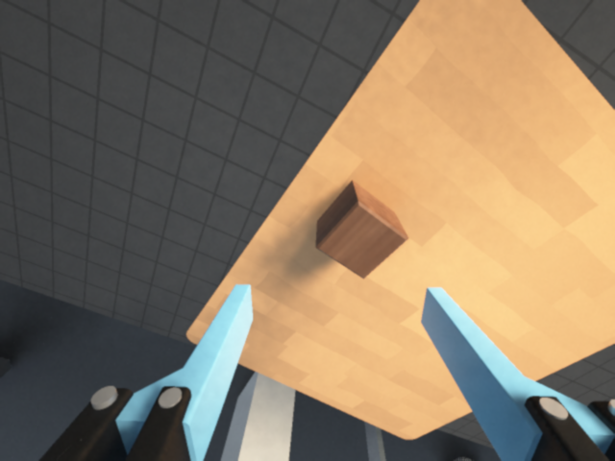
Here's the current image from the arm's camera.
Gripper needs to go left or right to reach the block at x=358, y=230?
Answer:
Right.
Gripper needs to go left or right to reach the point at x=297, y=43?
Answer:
Left.
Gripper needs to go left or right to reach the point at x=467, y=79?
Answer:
Right.
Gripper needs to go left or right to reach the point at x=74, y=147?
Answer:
Left.
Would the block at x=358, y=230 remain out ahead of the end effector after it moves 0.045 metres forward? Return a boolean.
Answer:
False
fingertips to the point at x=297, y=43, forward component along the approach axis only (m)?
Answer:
0.037 metres.
